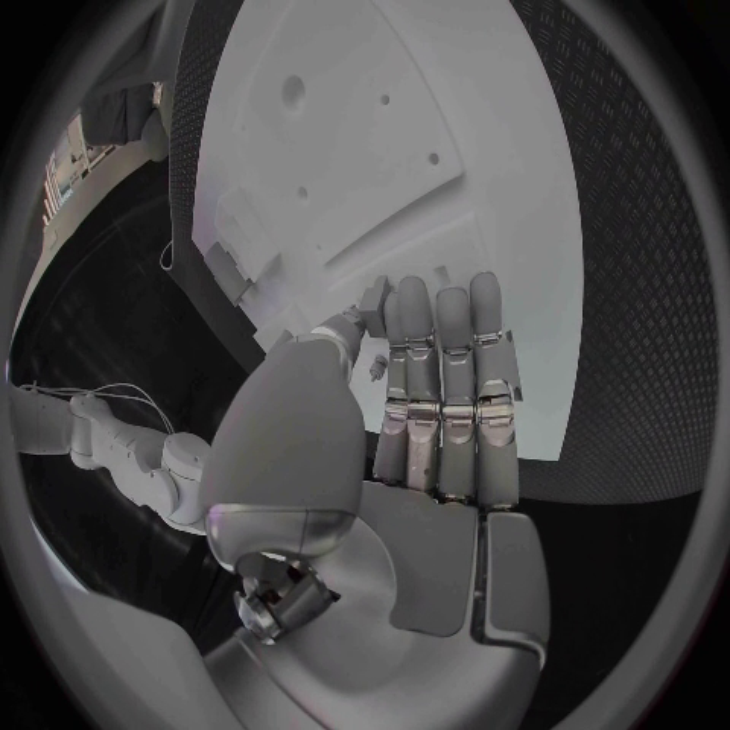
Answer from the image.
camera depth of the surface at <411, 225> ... 105 mm
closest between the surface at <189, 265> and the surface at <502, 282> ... the surface at <502, 282>
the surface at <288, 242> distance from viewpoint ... 154 mm
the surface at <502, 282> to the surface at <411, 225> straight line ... 58 mm
